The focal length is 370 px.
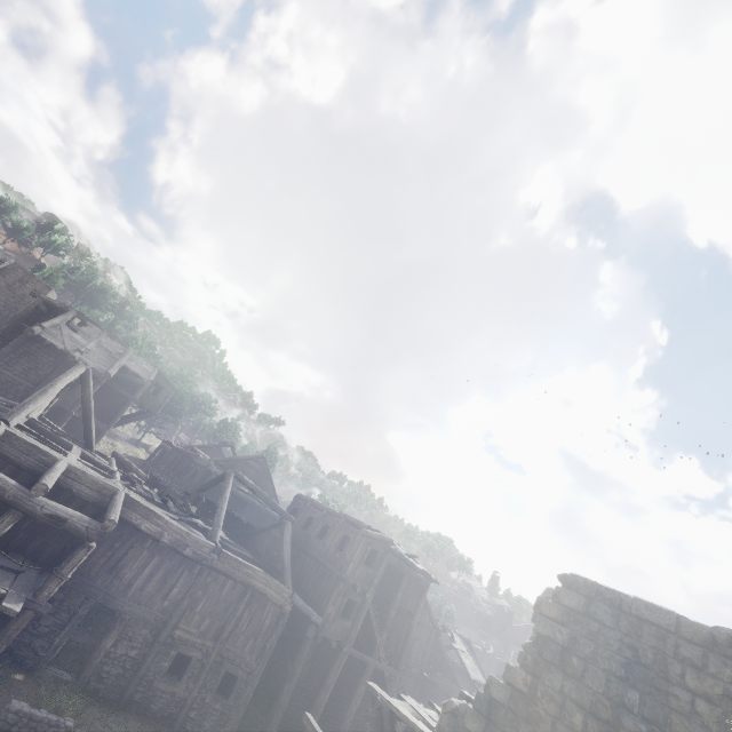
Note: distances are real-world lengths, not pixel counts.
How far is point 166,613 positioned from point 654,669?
16.1m

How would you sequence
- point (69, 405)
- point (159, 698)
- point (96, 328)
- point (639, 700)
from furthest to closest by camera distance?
point (96, 328) > point (69, 405) > point (159, 698) > point (639, 700)

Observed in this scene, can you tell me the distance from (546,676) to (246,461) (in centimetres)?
3162

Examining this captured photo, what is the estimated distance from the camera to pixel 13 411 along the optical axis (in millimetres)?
13328

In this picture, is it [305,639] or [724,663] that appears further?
[305,639]

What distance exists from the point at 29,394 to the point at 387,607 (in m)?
26.6

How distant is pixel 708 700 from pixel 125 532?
17336 mm

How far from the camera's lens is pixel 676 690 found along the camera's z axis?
22.9ft

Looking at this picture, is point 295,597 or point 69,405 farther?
point 69,405

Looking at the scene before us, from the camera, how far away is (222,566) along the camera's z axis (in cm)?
1611

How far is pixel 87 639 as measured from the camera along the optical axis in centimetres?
1548

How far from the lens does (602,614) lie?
830cm

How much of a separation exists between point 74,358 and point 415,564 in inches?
997

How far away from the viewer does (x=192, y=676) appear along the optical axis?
49.2 feet

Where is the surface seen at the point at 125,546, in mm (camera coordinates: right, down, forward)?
(-9322, 6975, 14172)

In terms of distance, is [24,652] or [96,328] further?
[96,328]

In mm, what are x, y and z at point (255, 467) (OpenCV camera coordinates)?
(-10885, 9982, 36094)

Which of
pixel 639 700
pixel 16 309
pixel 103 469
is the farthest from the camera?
pixel 16 309

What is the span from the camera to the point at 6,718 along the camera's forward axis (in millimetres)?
9391

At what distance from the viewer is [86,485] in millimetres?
13633

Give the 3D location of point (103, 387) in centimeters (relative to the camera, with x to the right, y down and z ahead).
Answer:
(-2084, 168, 2906)

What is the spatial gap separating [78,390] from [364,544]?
21244 mm

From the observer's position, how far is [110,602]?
13664 mm
